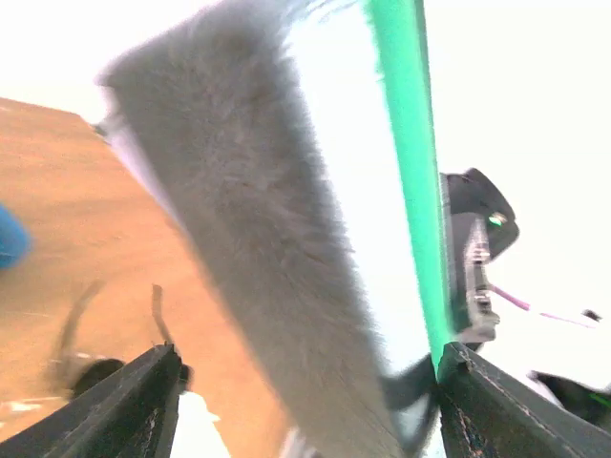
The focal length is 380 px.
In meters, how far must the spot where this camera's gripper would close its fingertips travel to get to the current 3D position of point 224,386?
0.492

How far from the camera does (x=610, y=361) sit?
1.194 ft

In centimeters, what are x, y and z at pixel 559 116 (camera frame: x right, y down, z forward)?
(41.9, -19.0, 60.7)

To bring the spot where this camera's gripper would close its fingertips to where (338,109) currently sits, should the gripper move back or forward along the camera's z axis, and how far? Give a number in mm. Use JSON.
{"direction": "back", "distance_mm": 27}

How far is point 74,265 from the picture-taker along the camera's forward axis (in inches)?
18.75

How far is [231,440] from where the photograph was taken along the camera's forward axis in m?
0.476

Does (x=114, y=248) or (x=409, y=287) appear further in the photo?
(x=114, y=248)

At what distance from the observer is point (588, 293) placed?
0.664 meters

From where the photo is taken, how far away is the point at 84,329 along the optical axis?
16.62 inches

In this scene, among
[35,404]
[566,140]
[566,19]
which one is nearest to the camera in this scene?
[35,404]

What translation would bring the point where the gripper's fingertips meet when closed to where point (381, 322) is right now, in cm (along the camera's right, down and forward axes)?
(1.6, -1.4, -1.2)

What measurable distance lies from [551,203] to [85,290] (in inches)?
29.05

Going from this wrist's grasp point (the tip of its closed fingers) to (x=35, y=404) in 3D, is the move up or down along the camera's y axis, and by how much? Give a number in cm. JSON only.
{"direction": "down", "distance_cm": 12.0}

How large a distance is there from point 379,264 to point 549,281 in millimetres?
737

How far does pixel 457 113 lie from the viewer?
0.640 meters

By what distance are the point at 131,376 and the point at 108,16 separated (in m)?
0.722

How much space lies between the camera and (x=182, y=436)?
420 millimetres

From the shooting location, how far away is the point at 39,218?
0.482 metres

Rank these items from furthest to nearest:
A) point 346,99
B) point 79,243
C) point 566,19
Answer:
point 566,19 > point 79,243 > point 346,99

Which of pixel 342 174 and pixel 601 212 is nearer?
pixel 342 174

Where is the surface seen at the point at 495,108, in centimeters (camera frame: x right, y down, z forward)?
(32.3, -21.0, 62.6)

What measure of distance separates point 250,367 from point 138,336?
20.2cm

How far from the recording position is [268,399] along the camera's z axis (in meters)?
0.591

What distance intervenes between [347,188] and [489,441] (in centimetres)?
5.5

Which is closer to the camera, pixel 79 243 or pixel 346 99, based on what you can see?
pixel 346 99

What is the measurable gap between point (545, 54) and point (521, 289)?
39.9cm

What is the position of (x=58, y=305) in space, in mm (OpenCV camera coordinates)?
(-277, 82, 419)
